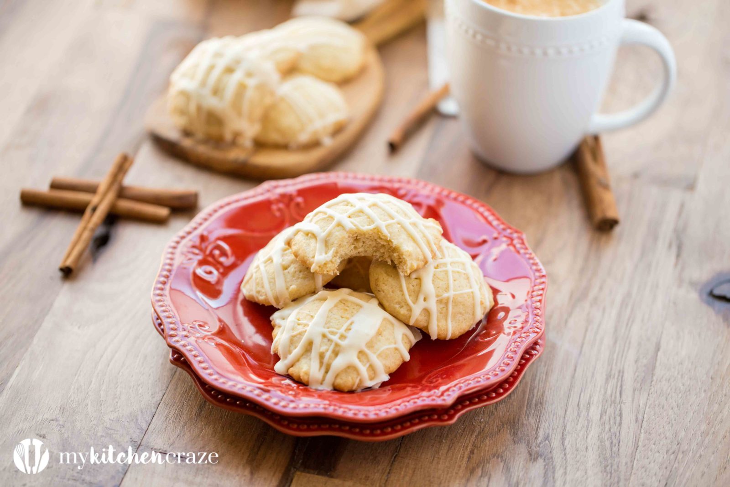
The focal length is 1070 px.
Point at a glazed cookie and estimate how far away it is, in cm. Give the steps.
Position in the image: (366, 233)
Edges: (293, 237), (440, 232)
Apparent size = √((440 - 293)² + (237 - 232)²) = 147 px
Real size ≈ 7.3 cm
Distance from the camera = focal length · real size / apparent size = 1070 · 7.3 / 147 = 53.1 cm
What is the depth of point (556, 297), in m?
0.600
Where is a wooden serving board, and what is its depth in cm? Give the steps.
Position in the image: (273, 155)
Edges: (166, 151), (377, 109)
Apparent size = √((377 - 166)² + (151 - 109)²) = 215 px
Real size ≈ 13.7 cm
Distance from the camera = focal length · real size / apparent size = 1070 · 13.7 / 215 = 68.2 cm
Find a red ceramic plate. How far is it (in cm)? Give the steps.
Position in the image: (248, 327)
Edges: (152, 295), (540, 310)
Apparent size = √((540 - 152)² + (310 - 295)²) = 388 px
Real size ≈ 19.9 cm
Distance from the camera = focal length · real size / apparent size = 1070 · 19.9 / 388 = 54.9 cm
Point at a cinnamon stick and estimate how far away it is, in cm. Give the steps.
Position in the image: (86, 198)
Edges: (20, 194), (169, 215)
Apparent size = √((169 - 20)² + (215 - 194)²) = 150 px
Real size ≈ 9.1 cm
Distance from the camera = focal length · real size / apparent size = 1070 · 9.1 / 150 = 64.9 cm
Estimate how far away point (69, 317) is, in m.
0.584
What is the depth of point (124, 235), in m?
0.636
